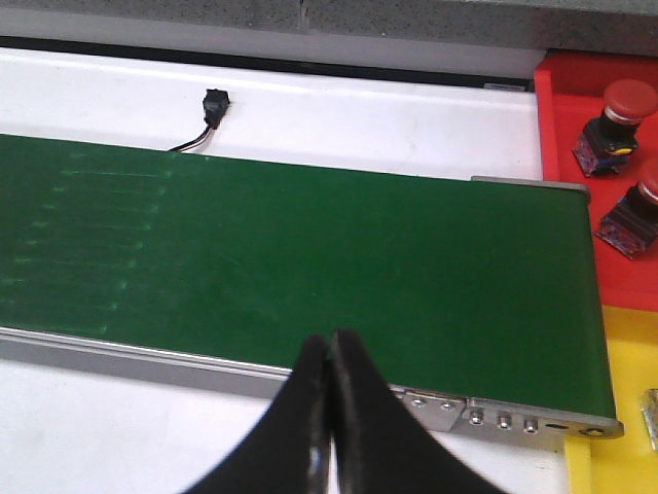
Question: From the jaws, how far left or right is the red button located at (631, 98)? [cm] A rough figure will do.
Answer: 22cm to the right

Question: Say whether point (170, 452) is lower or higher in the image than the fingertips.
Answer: lower

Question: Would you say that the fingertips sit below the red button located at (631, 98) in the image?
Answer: yes

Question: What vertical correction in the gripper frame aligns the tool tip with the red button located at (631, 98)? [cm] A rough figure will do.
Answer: 3cm up

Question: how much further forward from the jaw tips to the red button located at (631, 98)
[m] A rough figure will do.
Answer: 0.29m

